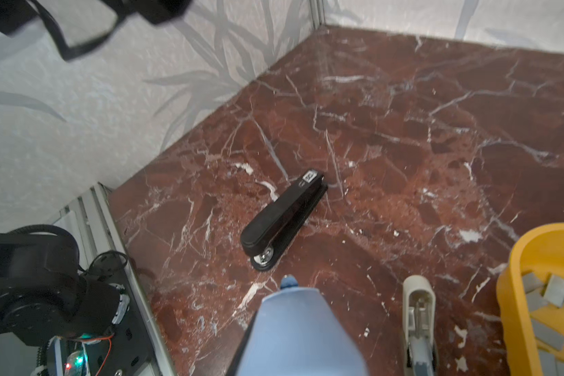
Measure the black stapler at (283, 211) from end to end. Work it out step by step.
Real size ≈ 14.4 cm
Opposite edges: (250, 260), (313, 169)
Apparent size = sqrt((313 - 250)^2 + (260 - 169)^2) = 111 px
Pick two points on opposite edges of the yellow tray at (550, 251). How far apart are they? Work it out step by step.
Real size ≈ 10.7 cm
Opposite edges: (561, 223), (561, 359)
Apparent size = 359 - 223 = 136 px
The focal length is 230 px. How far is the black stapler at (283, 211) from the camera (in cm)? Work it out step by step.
Depth = focal length * real size / apparent size = 230 * 14.4 / 111 = 29.8 cm
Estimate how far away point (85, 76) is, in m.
0.439
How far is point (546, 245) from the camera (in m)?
0.206
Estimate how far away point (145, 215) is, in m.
0.426
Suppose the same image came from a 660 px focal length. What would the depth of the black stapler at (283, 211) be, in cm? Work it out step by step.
Depth = focal length * real size / apparent size = 660 * 14.4 / 111 = 85.6 cm
